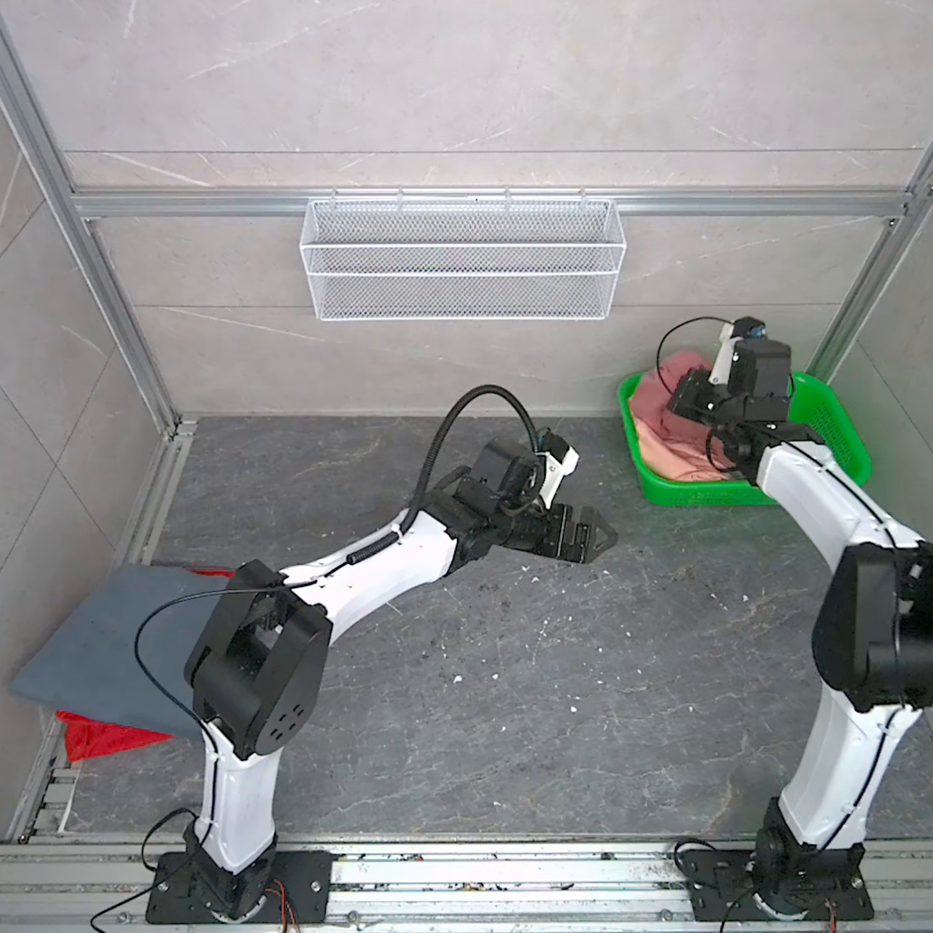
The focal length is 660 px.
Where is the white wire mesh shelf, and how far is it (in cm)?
(416, 269), 95.5 cm
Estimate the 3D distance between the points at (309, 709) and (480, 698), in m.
0.41
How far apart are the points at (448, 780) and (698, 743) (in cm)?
32.9
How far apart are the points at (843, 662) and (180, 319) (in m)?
1.03
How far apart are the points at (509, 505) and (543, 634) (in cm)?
29.1
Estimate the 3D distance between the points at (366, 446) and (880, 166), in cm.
88.4
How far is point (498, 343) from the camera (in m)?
1.15
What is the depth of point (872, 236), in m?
0.99
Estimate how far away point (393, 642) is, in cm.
94.5
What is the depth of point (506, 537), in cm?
74.9
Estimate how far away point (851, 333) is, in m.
1.10
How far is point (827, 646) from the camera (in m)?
0.56
